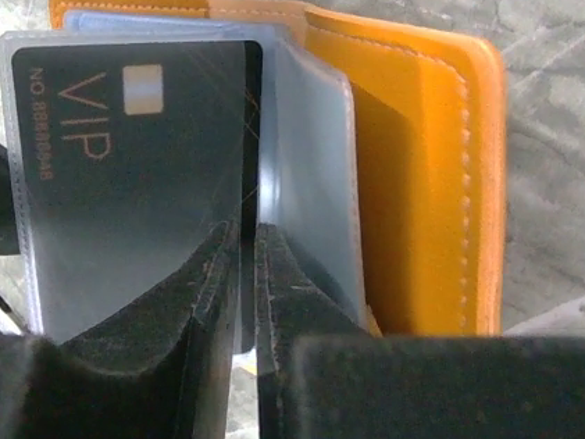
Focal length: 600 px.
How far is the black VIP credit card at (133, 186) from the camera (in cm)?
13.6
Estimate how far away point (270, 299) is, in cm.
9.4
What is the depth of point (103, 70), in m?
0.127
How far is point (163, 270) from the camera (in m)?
0.147
